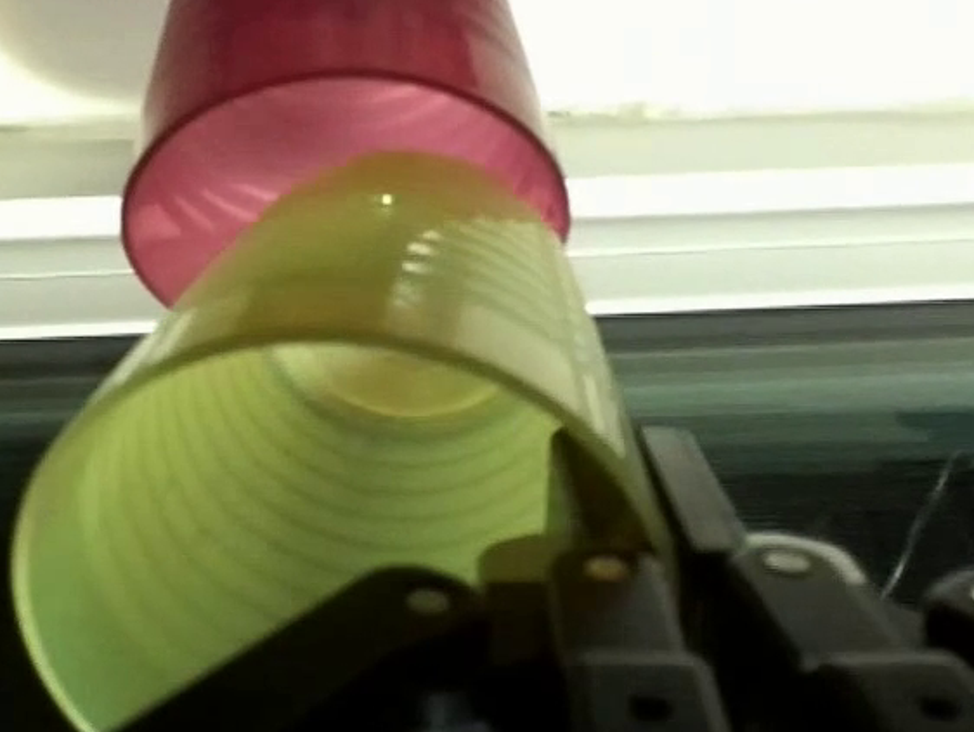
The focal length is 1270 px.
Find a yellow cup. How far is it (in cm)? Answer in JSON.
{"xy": [316, 432], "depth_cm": 20.8}
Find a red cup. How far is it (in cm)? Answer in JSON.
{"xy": [340, 47], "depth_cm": 19.3}
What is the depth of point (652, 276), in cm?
31.3
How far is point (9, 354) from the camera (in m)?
0.311
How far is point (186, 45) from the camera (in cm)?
21.0
